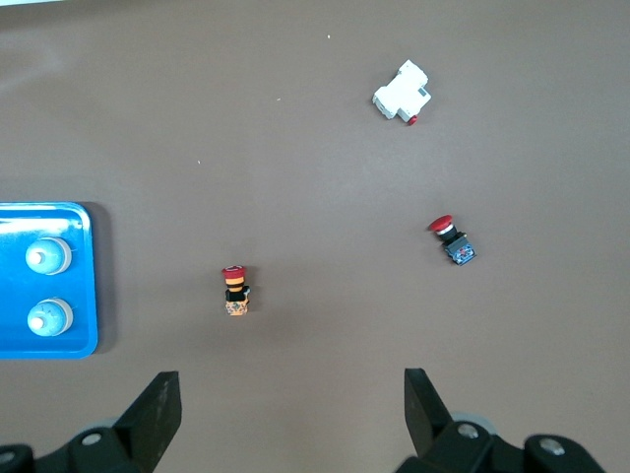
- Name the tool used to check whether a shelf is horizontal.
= A spirit level
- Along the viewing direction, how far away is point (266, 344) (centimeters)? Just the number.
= 65.5
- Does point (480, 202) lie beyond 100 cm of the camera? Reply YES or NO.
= NO
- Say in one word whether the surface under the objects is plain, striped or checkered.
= Plain
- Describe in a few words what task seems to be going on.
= Picking up or sorting small objects
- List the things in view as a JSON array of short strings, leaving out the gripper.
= ["blue tray", "light blue and white rounded object", "light blue and white rounded object", "small toy figure with red top and yellow parts", "small toy figure with red top and blue base", "small white toy"]
